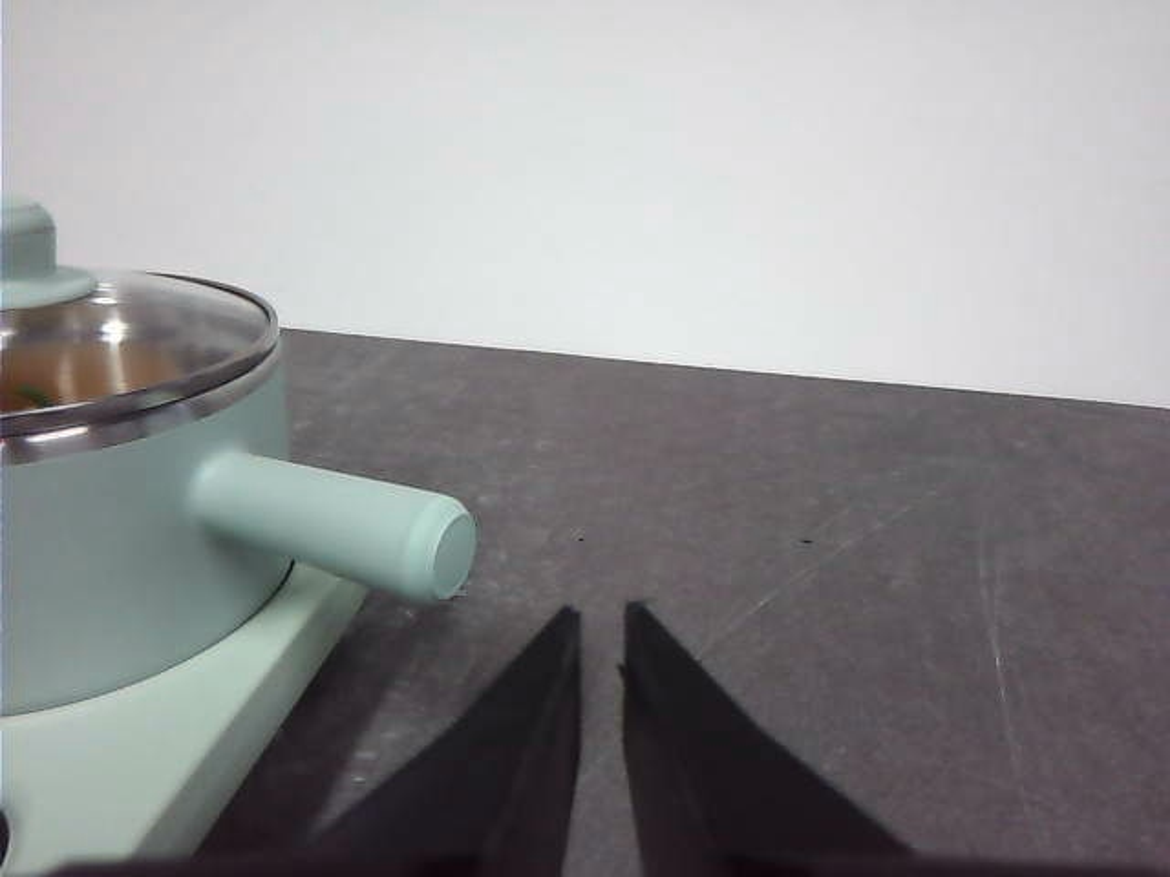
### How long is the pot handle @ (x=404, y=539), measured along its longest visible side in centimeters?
9

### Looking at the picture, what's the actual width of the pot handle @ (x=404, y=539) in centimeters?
3

